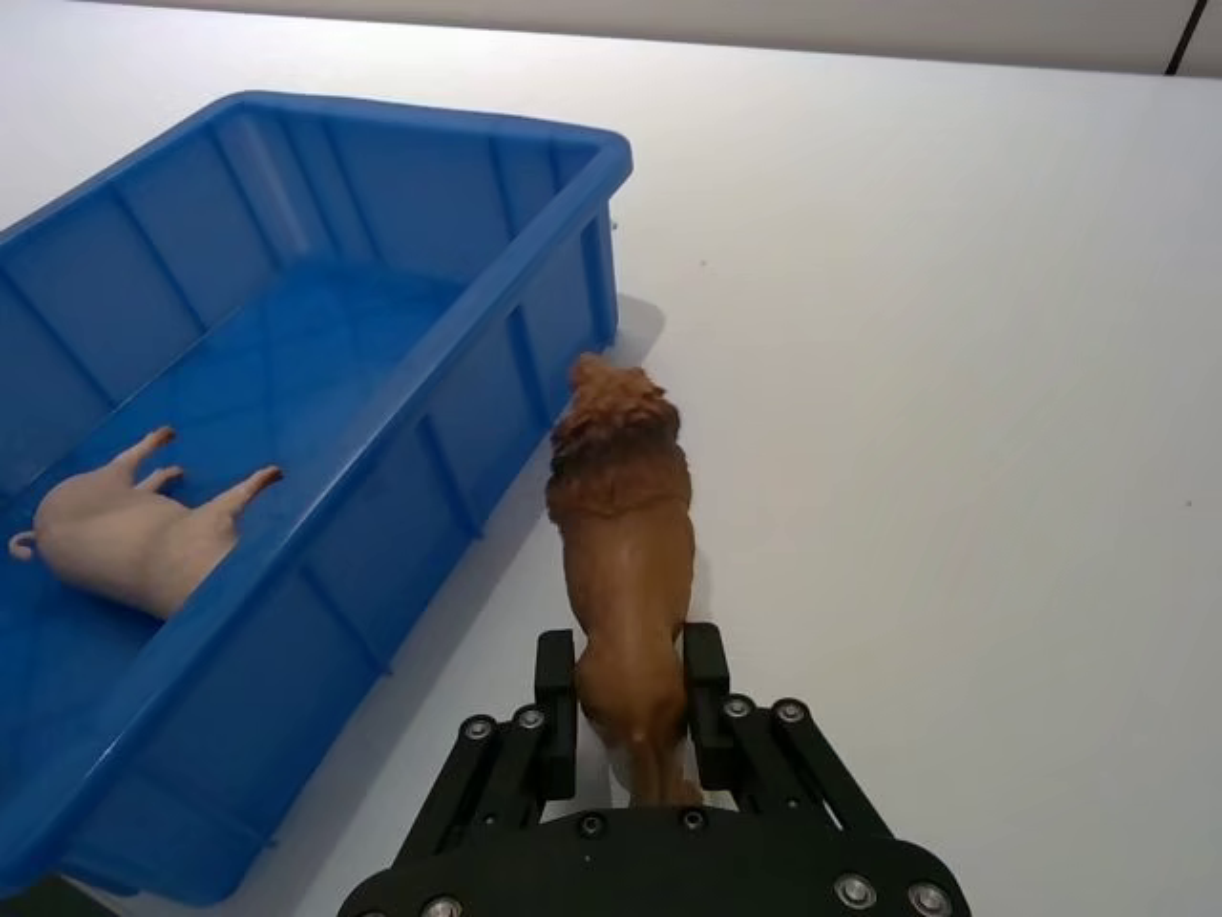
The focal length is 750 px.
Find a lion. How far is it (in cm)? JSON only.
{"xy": [621, 545], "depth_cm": 16.2}
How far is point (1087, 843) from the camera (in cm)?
16.2
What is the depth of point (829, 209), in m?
0.328
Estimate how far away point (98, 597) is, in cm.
22.5
